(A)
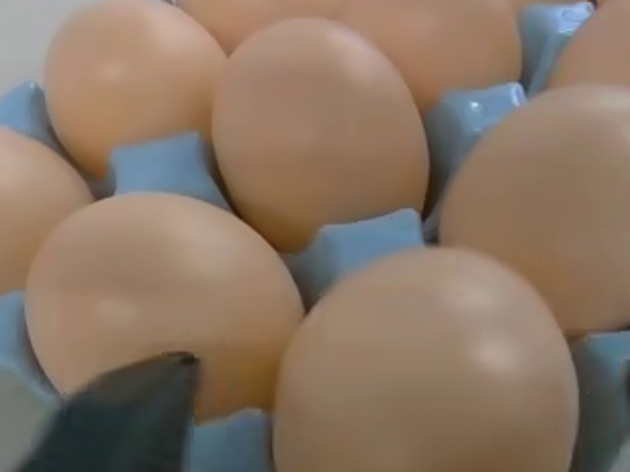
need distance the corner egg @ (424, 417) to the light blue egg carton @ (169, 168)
8.9 centimeters
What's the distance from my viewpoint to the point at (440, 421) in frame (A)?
8.9 centimeters
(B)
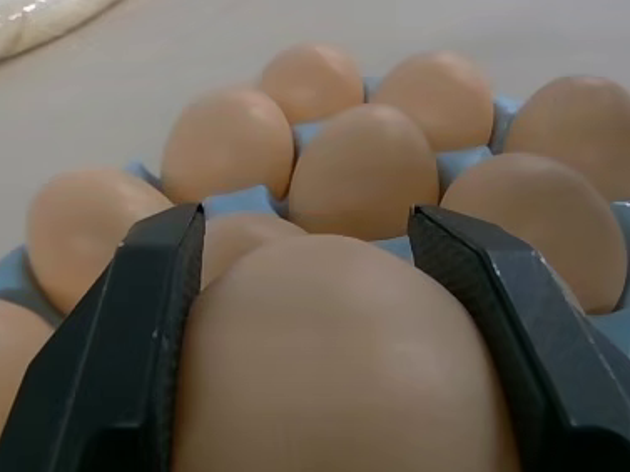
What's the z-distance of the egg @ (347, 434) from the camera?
6.6 centimeters
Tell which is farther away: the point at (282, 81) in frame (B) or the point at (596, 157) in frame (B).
the point at (282, 81) in frame (B)
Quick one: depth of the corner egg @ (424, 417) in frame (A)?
8.9 centimeters
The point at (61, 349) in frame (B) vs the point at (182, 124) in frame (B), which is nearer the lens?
the point at (61, 349) in frame (B)
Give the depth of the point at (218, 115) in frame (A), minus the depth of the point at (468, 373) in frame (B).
9.3 centimeters
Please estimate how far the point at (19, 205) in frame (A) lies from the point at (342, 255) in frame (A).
6.1 centimeters
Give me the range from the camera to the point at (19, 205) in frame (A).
15.1 centimeters
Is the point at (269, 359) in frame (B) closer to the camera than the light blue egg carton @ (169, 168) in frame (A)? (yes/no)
yes
